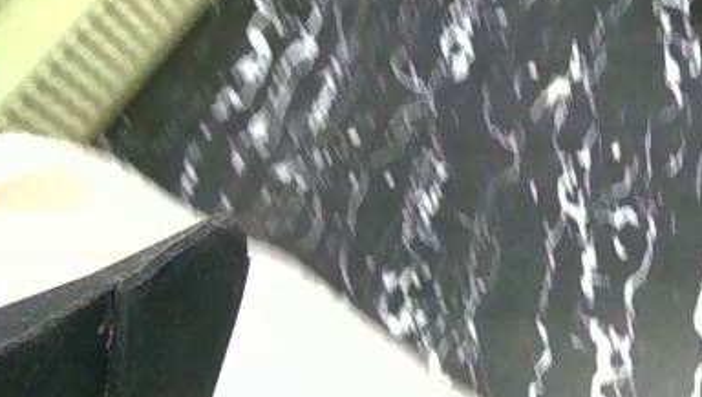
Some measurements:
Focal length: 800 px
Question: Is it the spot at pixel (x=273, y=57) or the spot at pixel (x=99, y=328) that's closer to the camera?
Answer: the spot at pixel (x=99, y=328)

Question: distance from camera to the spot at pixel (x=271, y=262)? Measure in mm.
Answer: 554 millimetres

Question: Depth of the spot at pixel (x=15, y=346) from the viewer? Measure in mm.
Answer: 93 millimetres

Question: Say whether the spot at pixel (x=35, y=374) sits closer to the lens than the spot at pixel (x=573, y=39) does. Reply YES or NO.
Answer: YES

